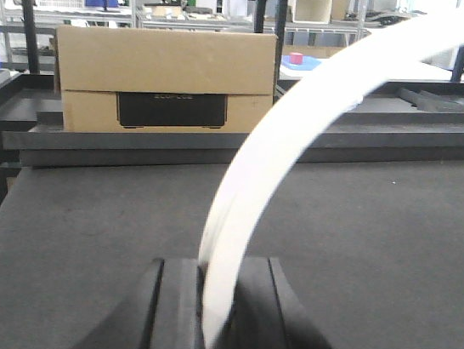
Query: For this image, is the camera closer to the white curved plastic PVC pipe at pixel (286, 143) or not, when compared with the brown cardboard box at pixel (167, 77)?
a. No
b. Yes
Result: b.
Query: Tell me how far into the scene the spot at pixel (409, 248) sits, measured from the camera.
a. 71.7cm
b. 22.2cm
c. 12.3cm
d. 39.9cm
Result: a.
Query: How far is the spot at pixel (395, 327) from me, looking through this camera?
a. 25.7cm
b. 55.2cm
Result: b.
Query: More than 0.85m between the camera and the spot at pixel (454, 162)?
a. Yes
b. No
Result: a.
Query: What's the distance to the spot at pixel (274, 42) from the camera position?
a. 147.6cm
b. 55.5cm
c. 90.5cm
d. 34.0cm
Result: c.
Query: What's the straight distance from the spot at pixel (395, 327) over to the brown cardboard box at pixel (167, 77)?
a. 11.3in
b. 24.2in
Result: b.
